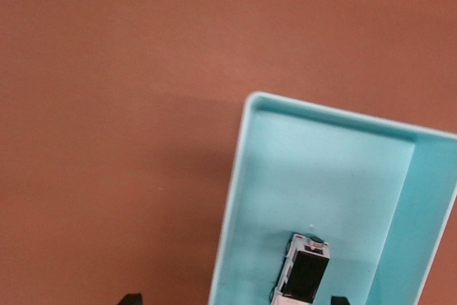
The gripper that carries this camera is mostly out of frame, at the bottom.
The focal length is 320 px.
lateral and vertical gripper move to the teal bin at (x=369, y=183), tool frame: Right 6.4 inches, then up 1.4 inches.
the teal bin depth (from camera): 17.2 inches.
